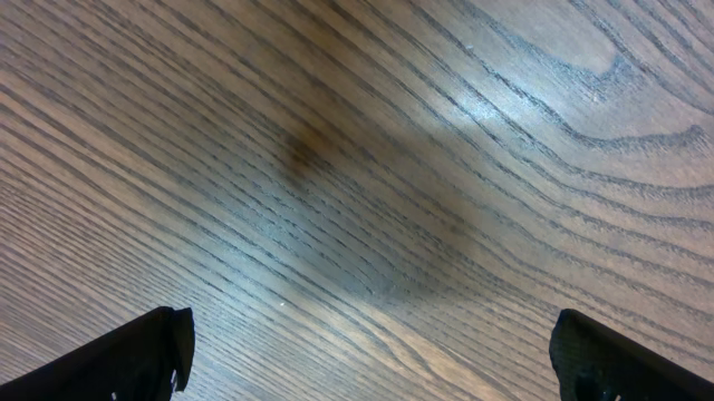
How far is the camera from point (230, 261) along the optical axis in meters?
0.15

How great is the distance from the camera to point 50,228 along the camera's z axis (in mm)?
147

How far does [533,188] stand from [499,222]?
0.02 meters

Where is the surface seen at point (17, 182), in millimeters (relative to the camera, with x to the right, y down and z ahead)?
(-134, -8, 141)

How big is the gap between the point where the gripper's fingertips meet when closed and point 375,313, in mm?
59

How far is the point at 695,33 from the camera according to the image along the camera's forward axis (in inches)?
4.29

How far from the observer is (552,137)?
0.12 m

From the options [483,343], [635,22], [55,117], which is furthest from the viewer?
[483,343]

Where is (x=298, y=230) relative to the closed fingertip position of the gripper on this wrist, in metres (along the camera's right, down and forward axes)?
(-0.022, -0.023, 0.045)

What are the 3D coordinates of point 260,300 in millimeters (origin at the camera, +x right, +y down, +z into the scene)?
(-41, 42, 153)

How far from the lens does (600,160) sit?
0.407 feet

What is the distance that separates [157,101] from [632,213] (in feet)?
0.57

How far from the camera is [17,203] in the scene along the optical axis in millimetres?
144

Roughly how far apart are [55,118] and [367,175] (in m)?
0.12

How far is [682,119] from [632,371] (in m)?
0.10

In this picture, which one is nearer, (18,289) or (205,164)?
(205,164)

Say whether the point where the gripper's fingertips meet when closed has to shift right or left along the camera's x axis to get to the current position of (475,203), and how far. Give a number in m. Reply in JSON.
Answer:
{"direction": "right", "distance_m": 0.044}

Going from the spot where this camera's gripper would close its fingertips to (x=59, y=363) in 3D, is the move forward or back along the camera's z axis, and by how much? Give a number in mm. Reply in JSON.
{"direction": "back", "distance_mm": 31}

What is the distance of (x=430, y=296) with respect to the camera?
0.15 meters

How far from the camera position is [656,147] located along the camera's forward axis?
0.12 m

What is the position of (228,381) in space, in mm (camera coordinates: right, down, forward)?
(-62, 86, 171)

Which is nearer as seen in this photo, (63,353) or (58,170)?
(58,170)

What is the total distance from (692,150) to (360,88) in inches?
4.47

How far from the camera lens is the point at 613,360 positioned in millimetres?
72

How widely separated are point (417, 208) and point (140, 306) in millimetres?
128

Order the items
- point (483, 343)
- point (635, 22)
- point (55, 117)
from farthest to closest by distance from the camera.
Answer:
point (483, 343)
point (55, 117)
point (635, 22)
